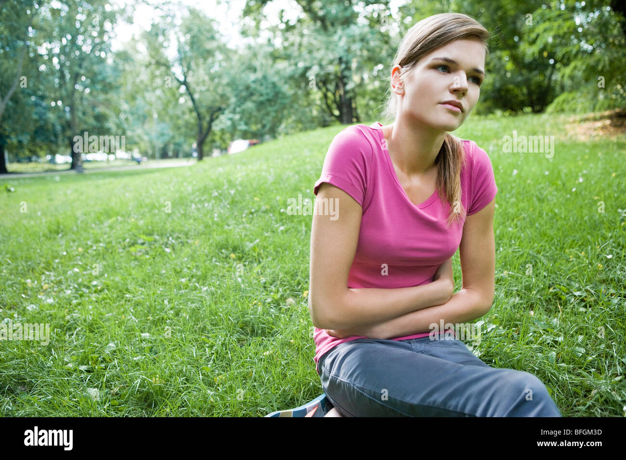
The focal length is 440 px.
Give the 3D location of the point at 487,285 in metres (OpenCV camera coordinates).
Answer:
(0.83, 0.27, 2.12)

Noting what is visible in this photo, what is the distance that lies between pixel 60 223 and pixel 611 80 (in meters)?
11.3

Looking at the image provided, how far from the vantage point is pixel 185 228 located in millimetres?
5332

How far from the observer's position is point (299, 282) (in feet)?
12.5

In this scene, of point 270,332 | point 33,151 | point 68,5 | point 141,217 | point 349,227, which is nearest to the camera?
point 349,227

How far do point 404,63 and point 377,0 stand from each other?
20808mm

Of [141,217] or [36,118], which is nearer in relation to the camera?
[141,217]

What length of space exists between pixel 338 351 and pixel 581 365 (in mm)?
1623

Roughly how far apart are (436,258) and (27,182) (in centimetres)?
1933

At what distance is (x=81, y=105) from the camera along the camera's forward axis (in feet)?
81.5

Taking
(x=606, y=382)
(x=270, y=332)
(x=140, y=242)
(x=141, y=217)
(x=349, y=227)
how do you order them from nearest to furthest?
(x=349, y=227) < (x=606, y=382) < (x=270, y=332) < (x=140, y=242) < (x=141, y=217)

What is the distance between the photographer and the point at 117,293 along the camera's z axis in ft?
12.7

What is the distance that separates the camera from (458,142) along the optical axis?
81.1 inches

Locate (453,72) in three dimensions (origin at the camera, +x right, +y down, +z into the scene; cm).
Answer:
(57, -63, 179)

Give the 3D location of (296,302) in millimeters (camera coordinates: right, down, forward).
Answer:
(-131, 570, 3496)

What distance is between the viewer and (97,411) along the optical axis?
237cm

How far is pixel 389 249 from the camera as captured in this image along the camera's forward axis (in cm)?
182

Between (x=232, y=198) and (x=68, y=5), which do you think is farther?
(x=68, y=5)

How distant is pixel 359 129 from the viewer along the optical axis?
1.86 meters

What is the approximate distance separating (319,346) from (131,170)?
84.4 ft

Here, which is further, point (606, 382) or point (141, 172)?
point (141, 172)

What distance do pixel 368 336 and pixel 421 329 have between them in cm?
25

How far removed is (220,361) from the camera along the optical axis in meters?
2.82
